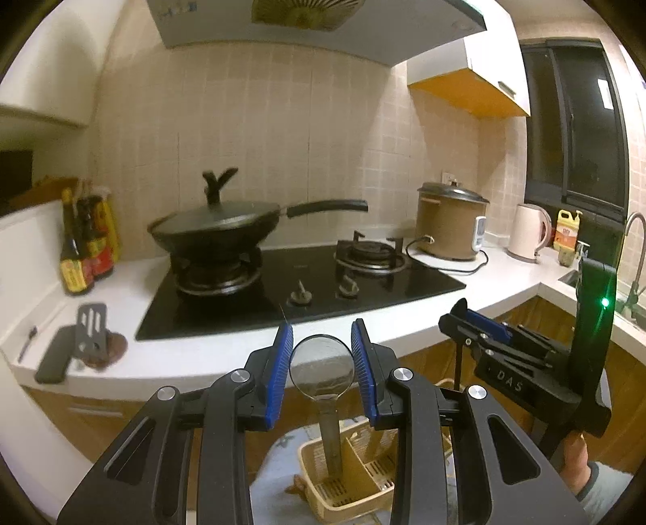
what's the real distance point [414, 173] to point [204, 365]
Close to 102.9cm.
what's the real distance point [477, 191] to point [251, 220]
Close to 125.5cm.
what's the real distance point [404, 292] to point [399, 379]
Close to 47.4cm.
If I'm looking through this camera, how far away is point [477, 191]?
About 114.2cm from the camera.
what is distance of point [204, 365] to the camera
About 29.4cm.
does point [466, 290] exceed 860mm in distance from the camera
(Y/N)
N
